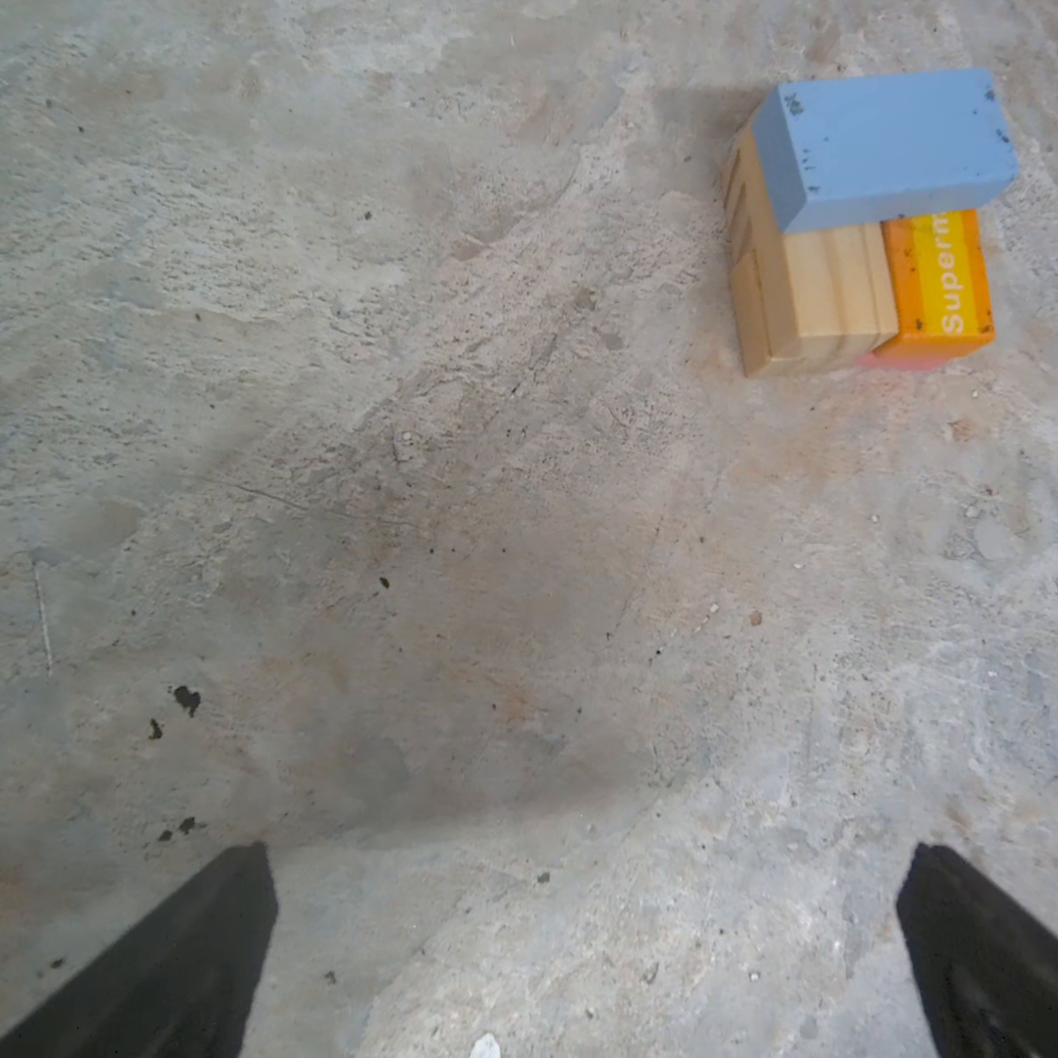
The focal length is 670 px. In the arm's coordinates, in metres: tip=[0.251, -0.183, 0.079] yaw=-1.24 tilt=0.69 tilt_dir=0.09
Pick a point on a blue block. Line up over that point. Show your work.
Blue block: pixel (877, 148)
Where the gripper would land: (522, 779)
Gap right in the picture: about 0.079 m
Gap up in the picture: about 0.139 m
Picture right, in the arm's axes = (cos(yaw), sin(yaw)) = (cos(-1.24), sin(-1.24)) = (0.325, -0.946)
Picture up, in the arm's axes = (-sin(yaw), cos(yaw)) = (0.946, 0.325)
Move = gap right * picture right + gap up * picture up = 0.079 * (0.325, -0.946) + 0.139 * (0.946, 0.325) = (0.157, -0.030) m
New position = tip + move = (0.251, -0.183) + (0.157, -0.030) = (0.408, -0.213) m
Length of the move = sqrt(0.157^2 + (-0.030)^2) = 0.160 m
Already lined up (within 0.02 m)? 0.160 >= 0.02, so no
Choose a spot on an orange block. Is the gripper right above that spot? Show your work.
Orange block: pixel (938, 269)
Where the gripper would land: (522, 779)
Gap right in the picture: about 0.106 m
Gap up in the picture: about 0.120 m
Picture right, in the arm's axes = (cos(yaw), sin(yaw)) = (cos(-1.24), sin(-1.24)) = (0.325, -0.946)
Picture up, in the arm's axes = (-sin(yaw), cos(yaw)) = (0.946, 0.325)
Move = gap right * picture right + gap up * picture up = 0.106 * (0.325, -0.946) + 0.120 * (0.946, 0.325) = (0.148, -0.061) m
New position = tip + move = (0.251, -0.183) + (0.148, -0.061) = (0.399, -0.244) m
Length of the move = sqrt(0.148^2 + (-0.061)^2) = 0.160 m
Lined up (within 0.02 m)? 0.160 >= 0.02, so no
